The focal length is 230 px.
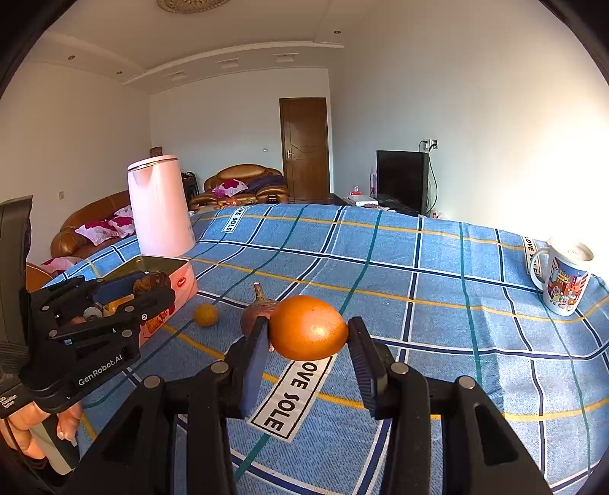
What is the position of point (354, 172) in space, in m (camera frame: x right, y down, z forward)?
(0.695, -1.315, 3.219)

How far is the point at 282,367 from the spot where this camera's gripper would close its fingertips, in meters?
0.093

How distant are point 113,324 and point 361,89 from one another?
129.49 inches

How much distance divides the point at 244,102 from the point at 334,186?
243.4cm

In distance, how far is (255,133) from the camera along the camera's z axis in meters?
3.791

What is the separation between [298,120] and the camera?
151.41 inches

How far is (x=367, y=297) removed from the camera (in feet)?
0.944

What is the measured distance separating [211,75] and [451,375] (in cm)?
502.0

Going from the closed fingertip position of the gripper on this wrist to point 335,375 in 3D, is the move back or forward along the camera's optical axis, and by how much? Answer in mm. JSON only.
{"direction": "forward", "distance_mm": 57}

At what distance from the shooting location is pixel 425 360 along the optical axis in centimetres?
18.6

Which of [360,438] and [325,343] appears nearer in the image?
[325,343]

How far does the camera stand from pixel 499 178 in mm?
878

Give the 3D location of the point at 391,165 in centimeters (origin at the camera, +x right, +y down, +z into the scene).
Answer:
(70.8, -81.3, 175.1)

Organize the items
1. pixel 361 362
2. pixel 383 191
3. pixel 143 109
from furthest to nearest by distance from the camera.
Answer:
pixel 143 109 → pixel 383 191 → pixel 361 362

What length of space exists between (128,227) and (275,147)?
2962 mm

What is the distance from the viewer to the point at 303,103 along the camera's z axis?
12.144 feet

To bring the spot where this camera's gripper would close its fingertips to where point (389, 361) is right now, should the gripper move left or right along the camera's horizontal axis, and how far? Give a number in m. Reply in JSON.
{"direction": "right", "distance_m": 0.029}

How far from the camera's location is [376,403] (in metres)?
0.062

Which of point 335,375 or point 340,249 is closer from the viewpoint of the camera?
point 335,375

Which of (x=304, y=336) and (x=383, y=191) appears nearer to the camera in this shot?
(x=304, y=336)

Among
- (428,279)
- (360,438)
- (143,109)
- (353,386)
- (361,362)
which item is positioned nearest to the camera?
(361,362)

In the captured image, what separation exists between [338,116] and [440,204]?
9.466ft

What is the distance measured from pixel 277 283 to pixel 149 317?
0.208 metres

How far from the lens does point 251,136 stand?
3803mm

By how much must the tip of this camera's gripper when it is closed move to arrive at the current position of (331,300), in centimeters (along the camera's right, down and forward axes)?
(2.9, 1.1, 15.8)

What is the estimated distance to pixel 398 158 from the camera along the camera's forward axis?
64.21 inches

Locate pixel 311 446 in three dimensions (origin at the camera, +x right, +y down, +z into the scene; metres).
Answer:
(0.003, 0.129, 0.126)
